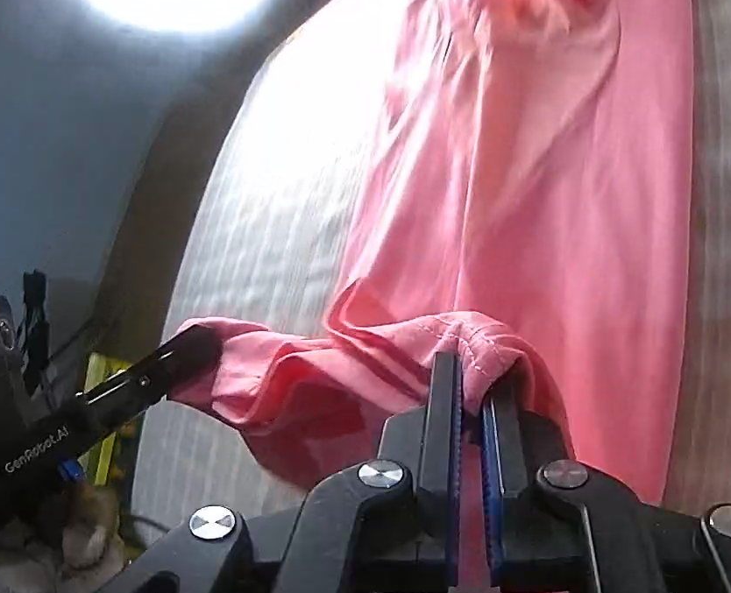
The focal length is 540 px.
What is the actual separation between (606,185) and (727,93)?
65 millimetres

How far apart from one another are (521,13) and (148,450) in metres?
0.525

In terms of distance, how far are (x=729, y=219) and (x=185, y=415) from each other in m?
0.442

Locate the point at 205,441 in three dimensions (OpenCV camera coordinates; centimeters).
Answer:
(-13.2, 11.9, 41.3)

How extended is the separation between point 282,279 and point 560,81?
241 mm

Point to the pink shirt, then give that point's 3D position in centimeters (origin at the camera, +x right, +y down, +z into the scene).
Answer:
(542, 109), at (8.5, -9.1, 23.9)

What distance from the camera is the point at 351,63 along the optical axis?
44.2cm

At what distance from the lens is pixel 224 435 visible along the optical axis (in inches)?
15.27

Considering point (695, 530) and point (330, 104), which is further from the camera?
point (330, 104)

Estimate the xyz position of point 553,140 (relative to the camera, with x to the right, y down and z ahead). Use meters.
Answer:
(0.087, -0.072, 0.229)

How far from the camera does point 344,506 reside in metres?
0.073

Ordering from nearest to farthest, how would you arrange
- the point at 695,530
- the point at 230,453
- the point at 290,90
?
the point at 695,530, the point at 230,453, the point at 290,90

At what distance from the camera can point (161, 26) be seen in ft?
1.830

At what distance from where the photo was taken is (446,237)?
25.9 centimetres

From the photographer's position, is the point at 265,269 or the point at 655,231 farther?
the point at 265,269

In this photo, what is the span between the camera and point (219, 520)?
71 millimetres

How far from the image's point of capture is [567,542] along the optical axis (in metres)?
0.067

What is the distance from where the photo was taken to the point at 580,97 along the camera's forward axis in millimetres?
225
